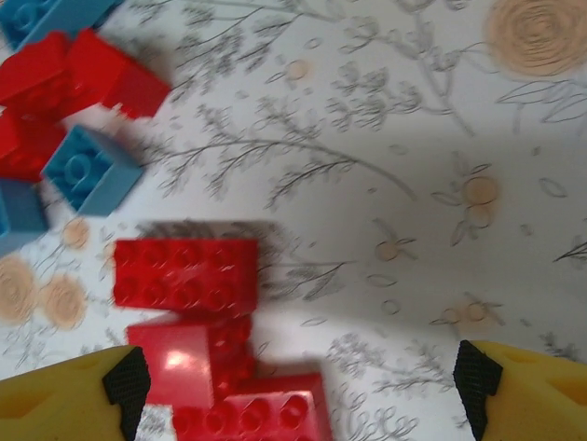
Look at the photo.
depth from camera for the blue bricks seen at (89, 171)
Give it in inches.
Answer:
Approximately 6.7 inches
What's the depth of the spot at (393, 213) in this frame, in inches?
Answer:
Approximately 5.8 inches
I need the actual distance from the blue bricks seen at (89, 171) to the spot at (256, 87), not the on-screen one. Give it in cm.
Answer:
Approximately 8.7 centimetres
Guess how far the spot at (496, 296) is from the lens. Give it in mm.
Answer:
Approximately 135 millimetres
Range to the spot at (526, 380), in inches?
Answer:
Approximately 2.7 inches
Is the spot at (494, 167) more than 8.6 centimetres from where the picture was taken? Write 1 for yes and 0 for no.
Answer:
1
